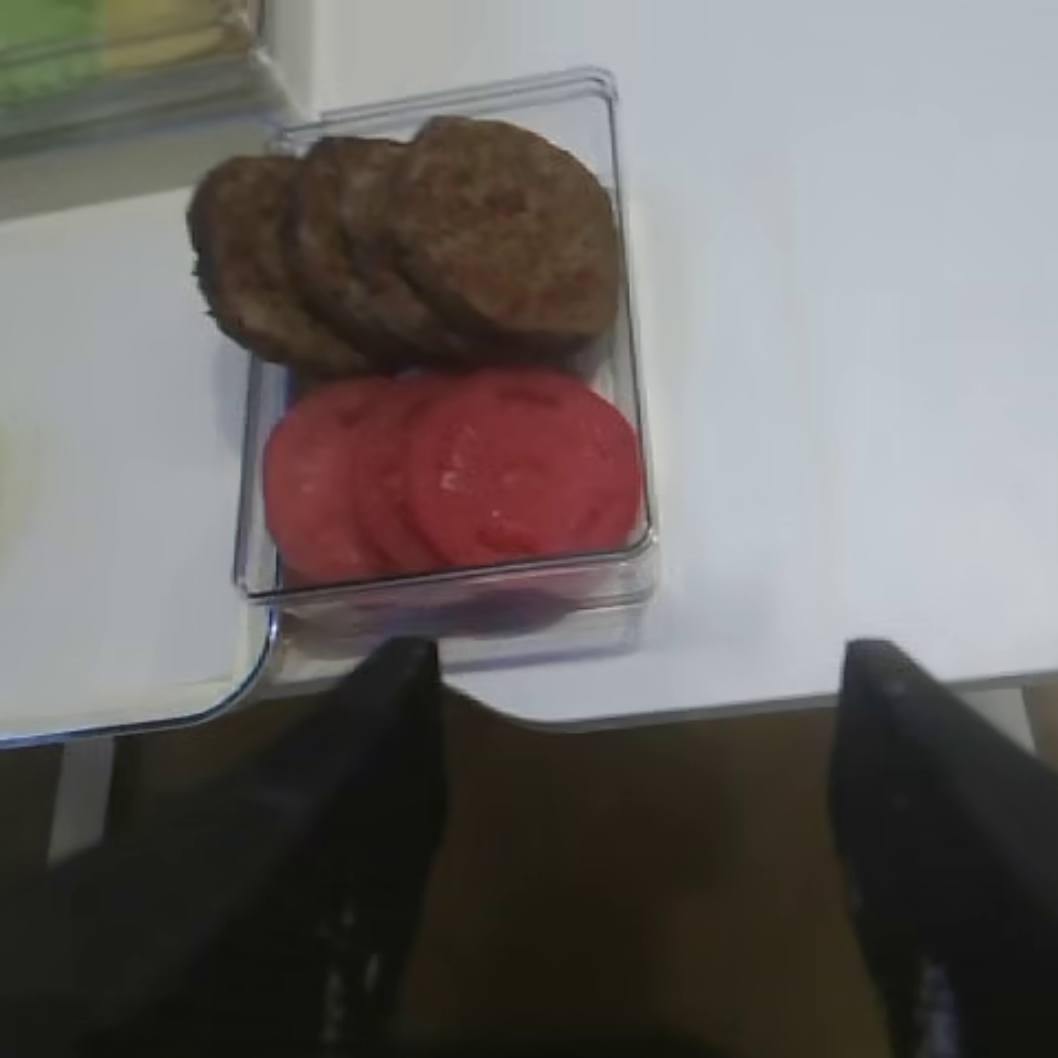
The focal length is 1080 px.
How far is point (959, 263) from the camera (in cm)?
39.5
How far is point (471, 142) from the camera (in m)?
0.377
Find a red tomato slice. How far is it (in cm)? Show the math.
Pixel: (520, 462)
Opposite edges: (408, 477), (638, 448)
Span in the image = √((638 − 408)² + (477 − 448)²) = 232 px
Real span ≈ 8.0 cm
Depth = focal length × real span ÷ span in the image = 1080 × 8.0 ÷ 232 = 37.2 cm
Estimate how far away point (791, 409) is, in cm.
38.1
